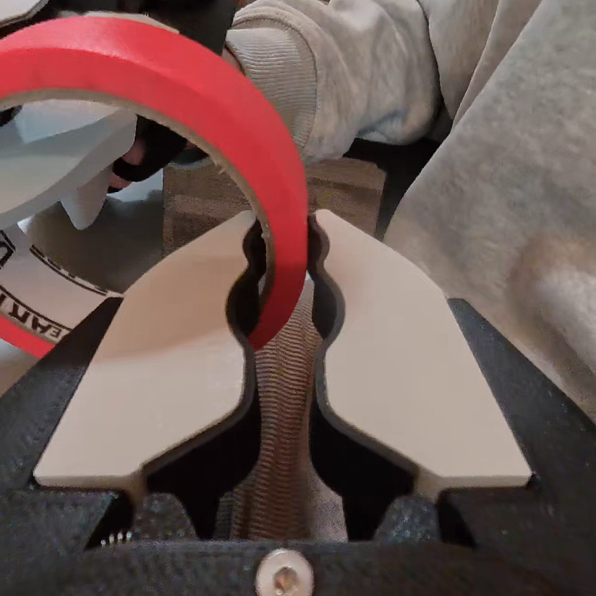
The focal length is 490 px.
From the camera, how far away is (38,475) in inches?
2.62

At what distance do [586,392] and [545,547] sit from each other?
156mm

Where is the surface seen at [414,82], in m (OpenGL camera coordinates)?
(0.079, 0.149, -0.320)

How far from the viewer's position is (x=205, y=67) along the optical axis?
0.094 meters

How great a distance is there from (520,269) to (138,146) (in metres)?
0.171

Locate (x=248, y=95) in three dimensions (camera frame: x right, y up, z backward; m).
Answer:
(-0.011, 0.044, -0.101)

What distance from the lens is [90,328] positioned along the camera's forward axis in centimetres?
8.8

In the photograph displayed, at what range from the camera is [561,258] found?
0.658 feet

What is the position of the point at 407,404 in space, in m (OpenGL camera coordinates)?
(0.016, -0.015, -0.076)

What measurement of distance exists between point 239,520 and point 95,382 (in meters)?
0.110

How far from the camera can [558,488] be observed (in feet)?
0.215

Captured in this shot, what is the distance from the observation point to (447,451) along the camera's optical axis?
69 mm

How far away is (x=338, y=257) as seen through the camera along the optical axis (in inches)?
4.14

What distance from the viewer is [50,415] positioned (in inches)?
2.89

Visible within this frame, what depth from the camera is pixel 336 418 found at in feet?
0.241
